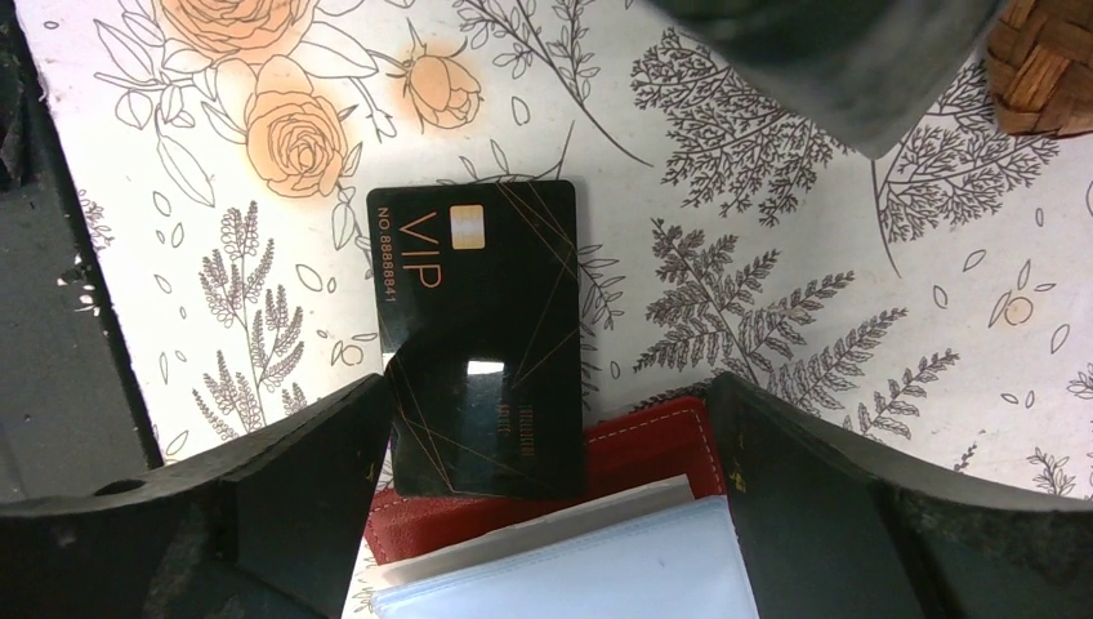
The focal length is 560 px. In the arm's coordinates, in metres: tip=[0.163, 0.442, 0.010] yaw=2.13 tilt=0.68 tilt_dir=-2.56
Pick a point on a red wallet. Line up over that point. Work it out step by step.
Red wallet: pixel (650, 445)
Spot straight below the gripper: (548, 383)
Error right in the picture ≈ 0.027 m
Error up in the picture ≈ -0.017 m
Picture right, in the arm's axes = (cos(yaw), sin(yaw)) = (cos(2.13), sin(2.13)) = (-0.531, 0.848)
Picture up, in the arm's axes = (-sin(yaw), cos(yaw)) = (-0.848, -0.531)
Move = error right * picture right + error up * picture up = 0.027 * (-0.531, 0.848) + (-0.017) * (-0.848, -0.531) = (0.000, 0.032) m
Target = tip + move = (0.163, 0.442) + (0.000, 0.032) = (0.163, 0.474) m
Length of the move = sqrt(0.000^2 + 0.032^2) = 0.032 m
Lined up before moving (within 0.02 m)? 0.032 >= 0.02, so no
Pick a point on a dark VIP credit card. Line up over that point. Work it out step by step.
Dark VIP credit card: pixel (472, 241)
Spot straight below the gripper: (548, 383)
Error right in the picture ≈ -0.019 m
Error up in the picture ≈ 0.038 m
Picture right, in the arm's axes = (cos(yaw), sin(yaw)) = (cos(2.13), sin(2.13)) = (-0.531, 0.848)
Picture up, in the arm's axes = (-sin(yaw), cos(yaw)) = (-0.848, -0.531)
Move = error right * picture right + error up * picture up = -0.019 * (-0.531, 0.848) + 0.038 * (-0.848, -0.531) = (-0.022, -0.036) m
Target = tip + move = (0.163, 0.442) + (-0.022, -0.036) = (0.141, 0.406) m
Length of the move = sqrt((-0.022)^2 + (-0.036)^2) = 0.042 m
Lined up before moving (within 0.02 m)? 0.042 >= 0.02, so no
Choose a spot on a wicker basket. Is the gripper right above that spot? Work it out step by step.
Wicker basket: pixel (1042, 35)
Spot straight below the gripper: (548, 383)
Error right in the picture ≈ 0.105 m
Error up in the picture ≈ 0.081 m
Picture right, in the arm's axes = (cos(yaw), sin(yaw)) = (cos(2.13), sin(2.13)) = (-0.531, 0.848)
Picture up, in the arm's axes = (-sin(yaw), cos(yaw)) = (-0.848, -0.531)
Move = error right * picture right + error up * picture up = 0.105 * (-0.531, 0.848) + 0.081 * (-0.848, -0.531) = (-0.124, 0.046) m
Target = tip + move = (0.163, 0.442) + (-0.124, 0.046) = (0.039, 0.488) m
Length of the move = sqrt((-0.124)^2 + 0.046^2) = 0.132 m
Lined up (within 0.02 m)? 0.132 >= 0.02, so no
